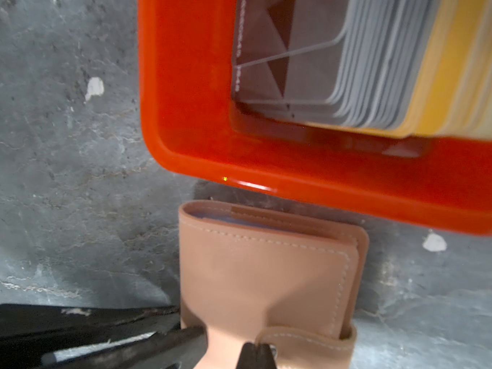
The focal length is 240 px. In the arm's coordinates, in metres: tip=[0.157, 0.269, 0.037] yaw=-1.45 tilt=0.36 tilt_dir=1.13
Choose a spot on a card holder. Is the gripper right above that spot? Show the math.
Card holder: at (272, 267)
Going straight down, the gripper lands at: (260, 338)
Error right in the picture ~ 0.005 m
Error up in the picture ~ 0.033 m
Picture right, in the arm's axes = (cos(yaw), sin(yaw)) = (cos(-1.45), sin(-1.45)) = (0.121, -0.993)
Picture up, in the arm's axes = (-sin(yaw), cos(yaw)) = (0.993, 0.121)
Move = error right * picture right + error up * picture up = 0.005 * (0.121, -0.993) + 0.033 * (0.993, 0.121) = (0.033, -0.001) m
Target = tip + move = (0.157, 0.269) + (0.033, -0.001) = (0.190, 0.268) m
Distance to move = sqrt(0.033**2 + (-0.001)**2) = 0.033 m
Lined up (within 0.02 m)? 0.033 >= 0.02, so no
